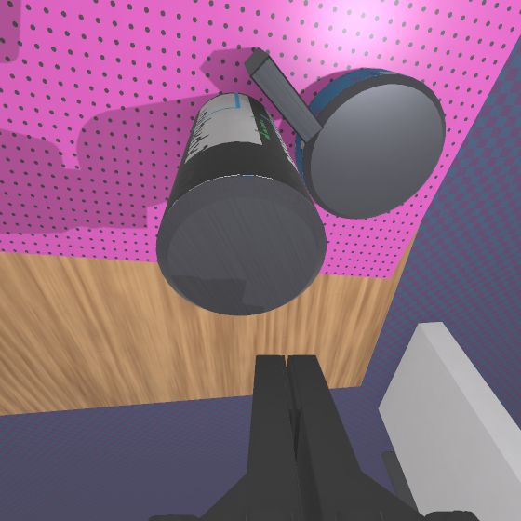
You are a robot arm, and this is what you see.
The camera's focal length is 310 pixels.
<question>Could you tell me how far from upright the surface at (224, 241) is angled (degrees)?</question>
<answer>approx. 90°</answer>
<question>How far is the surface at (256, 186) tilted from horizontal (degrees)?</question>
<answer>approx. 45°</answer>
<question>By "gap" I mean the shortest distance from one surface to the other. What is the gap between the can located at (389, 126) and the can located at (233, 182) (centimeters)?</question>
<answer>approx. 1.2 centimetres</answer>
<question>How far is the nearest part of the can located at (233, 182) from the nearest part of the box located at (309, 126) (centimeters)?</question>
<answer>approx. 0.6 centimetres</answer>
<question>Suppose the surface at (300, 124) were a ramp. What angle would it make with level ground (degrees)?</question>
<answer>approx. 0°</answer>
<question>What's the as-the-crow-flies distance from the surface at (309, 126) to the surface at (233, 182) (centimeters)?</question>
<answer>approx. 8.4 centimetres</answer>
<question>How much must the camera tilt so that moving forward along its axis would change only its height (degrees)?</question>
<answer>approx. 38°</answer>
